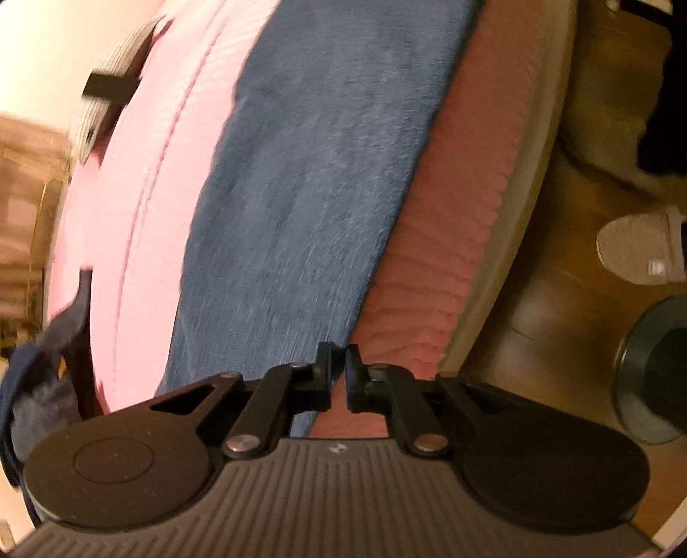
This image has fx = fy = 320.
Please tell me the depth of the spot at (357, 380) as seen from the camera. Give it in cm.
Along the camera's viewing axis, the spot at (357, 380) is 10.8 centimeters out.
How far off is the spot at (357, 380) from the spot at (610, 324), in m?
In the real scene, the spot at (610, 324) and the spot at (357, 380) are separated by 0.673 meters, point to point.
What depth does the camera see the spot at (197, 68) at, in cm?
The camera sees the spot at (197, 68) at a depth of 29.4 centimeters.
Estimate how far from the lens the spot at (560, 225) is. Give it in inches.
The spot at (560, 225) is at a depth of 21.8 inches.
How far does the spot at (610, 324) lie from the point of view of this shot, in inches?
The distance from the camera to the spot at (610, 324) is 19.4 inches.
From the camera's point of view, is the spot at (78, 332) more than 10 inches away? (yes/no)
Yes
